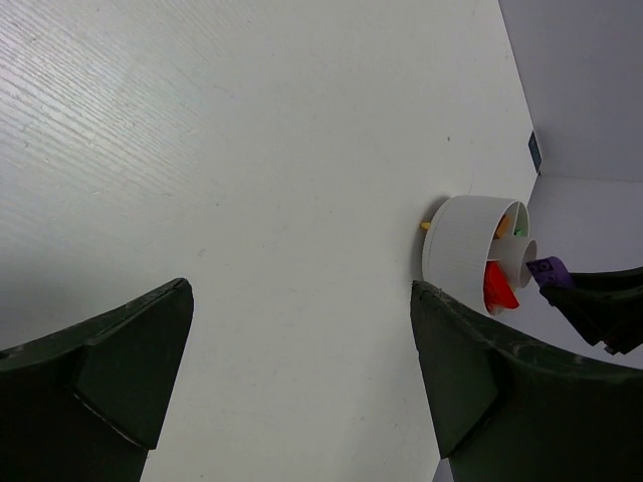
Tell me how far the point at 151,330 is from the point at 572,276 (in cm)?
49.1

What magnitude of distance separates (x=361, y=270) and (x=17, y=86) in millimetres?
328

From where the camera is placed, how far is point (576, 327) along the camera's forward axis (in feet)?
1.474

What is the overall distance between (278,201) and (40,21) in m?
0.188

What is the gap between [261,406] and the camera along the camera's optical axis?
359 millimetres

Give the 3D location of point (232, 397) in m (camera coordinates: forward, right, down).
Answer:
(0.333, -0.069, 0.129)

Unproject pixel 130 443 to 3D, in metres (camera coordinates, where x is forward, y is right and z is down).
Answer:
(0.101, -0.047, 0.051)

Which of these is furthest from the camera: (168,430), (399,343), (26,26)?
(399,343)

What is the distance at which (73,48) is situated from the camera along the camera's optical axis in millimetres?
208

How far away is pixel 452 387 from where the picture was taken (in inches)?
4.07

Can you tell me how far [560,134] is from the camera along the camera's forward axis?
0.740 meters

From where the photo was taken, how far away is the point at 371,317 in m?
0.464

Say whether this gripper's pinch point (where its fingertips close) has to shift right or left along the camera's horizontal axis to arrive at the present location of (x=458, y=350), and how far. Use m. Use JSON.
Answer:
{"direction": "right", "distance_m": 0.042}

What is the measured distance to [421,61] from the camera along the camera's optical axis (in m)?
0.441

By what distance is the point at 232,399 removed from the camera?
13.13 inches

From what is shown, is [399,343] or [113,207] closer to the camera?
[113,207]

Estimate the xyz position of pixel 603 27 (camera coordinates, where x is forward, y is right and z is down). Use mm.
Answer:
(526, 390, -293)

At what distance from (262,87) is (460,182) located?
1.217 ft

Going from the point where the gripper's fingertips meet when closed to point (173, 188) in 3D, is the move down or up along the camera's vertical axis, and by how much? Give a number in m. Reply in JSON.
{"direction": "up", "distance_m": 0.054}

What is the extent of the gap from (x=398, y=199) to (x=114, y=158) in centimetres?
31.4

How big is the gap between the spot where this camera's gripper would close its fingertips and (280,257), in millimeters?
195

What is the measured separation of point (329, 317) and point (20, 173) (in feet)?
0.942

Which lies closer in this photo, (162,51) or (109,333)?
(109,333)

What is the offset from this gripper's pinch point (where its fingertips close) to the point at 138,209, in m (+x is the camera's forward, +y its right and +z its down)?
(0.098, -0.106, -0.039)

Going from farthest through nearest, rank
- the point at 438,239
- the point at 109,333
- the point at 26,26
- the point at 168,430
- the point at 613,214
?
the point at 613,214
the point at 438,239
the point at 168,430
the point at 26,26
the point at 109,333

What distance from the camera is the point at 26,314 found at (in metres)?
0.215

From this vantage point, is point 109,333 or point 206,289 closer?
point 109,333
